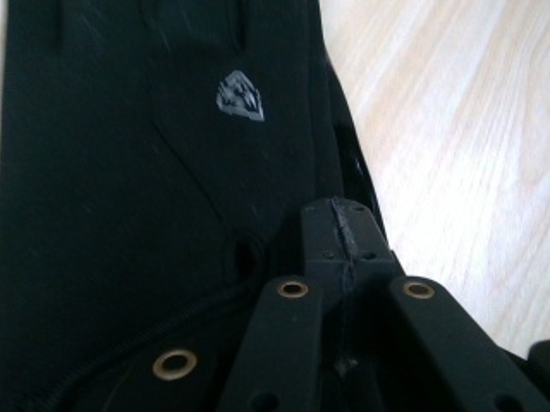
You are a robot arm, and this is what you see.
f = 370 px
Farther one, the spot at (384,268) or the spot at (126,90)? -> the spot at (126,90)
Of the spot at (28,64) and the spot at (408,187), which sits deeper in the scene? -> the spot at (408,187)
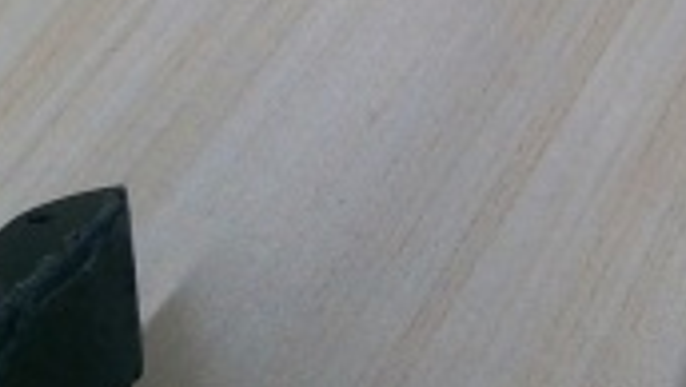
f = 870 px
Of the spot at (77,241) and the spot at (452,117), which sits deeper in the scene? -> the spot at (452,117)
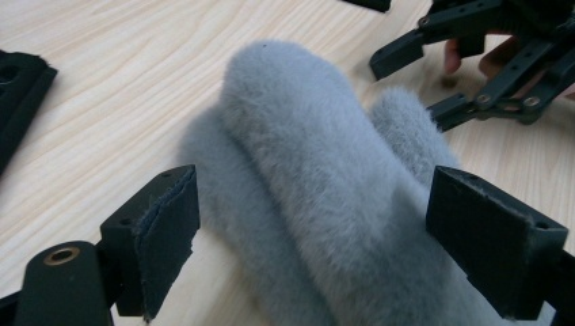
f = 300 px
Of the spot at (58,216) and the spot at (164,258), which sits deeper in the scene? -> the spot at (58,216)
